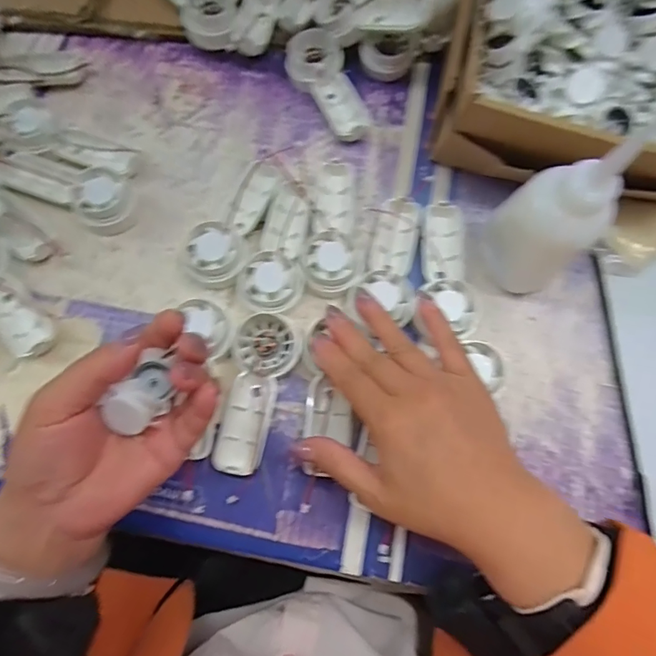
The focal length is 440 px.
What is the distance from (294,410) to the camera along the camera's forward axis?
321 millimetres

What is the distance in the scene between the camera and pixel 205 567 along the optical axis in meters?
0.40

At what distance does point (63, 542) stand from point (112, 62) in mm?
406

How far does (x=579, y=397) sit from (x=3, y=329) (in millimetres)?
424

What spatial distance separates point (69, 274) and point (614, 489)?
432mm

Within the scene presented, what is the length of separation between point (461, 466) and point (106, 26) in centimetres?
47.2

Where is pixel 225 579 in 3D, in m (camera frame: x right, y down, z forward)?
(-0.087, 0.214, 0.379)

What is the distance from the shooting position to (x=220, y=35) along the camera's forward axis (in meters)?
0.40

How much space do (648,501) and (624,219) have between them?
8.37 inches

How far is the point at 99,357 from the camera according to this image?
0.22 m

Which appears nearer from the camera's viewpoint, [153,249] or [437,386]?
[437,386]

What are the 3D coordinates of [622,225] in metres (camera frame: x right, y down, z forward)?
(0.234, -0.082, 0.354)

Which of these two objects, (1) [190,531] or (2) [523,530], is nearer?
(2) [523,530]

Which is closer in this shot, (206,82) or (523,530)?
(523,530)

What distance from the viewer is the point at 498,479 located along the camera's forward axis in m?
0.23

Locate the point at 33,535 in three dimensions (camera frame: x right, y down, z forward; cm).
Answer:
(-14.6, 10.2, 22.0)

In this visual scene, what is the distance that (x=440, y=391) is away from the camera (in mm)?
251

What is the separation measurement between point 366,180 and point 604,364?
0.775 ft

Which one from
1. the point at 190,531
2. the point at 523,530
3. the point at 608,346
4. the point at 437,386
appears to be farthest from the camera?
the point at 608,346

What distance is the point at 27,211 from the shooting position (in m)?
0.33

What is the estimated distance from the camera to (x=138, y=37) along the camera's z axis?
41.1 centimetres

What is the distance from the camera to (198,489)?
0.987 feet

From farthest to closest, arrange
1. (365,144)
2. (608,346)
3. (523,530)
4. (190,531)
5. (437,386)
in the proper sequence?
(365,144), (608,346), (190,531), (437,386), (523,530)
